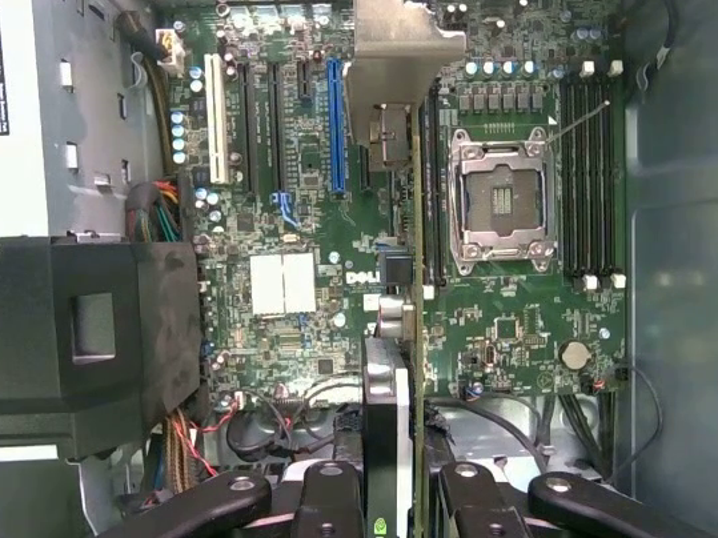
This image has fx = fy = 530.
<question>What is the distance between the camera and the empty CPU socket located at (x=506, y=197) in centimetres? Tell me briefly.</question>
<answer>Close to 37.2 cm.</answer>
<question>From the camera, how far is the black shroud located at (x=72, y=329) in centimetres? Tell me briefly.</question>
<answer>The black shroud located at (x=72, y=329) sits about 23.5 cm away.</answer>
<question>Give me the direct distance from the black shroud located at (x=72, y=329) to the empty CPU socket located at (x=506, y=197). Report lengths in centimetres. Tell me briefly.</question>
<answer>About 28.2 cm.</answer>
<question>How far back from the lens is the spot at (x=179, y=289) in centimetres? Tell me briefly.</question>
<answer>The depth is 31.7 cm.</answer>
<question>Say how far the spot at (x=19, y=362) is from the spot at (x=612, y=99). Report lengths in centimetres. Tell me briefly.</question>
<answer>About 39.2 cm.</answer>
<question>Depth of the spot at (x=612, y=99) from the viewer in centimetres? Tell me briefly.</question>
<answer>It's roughly 36.9 cm from the lens.</answer>
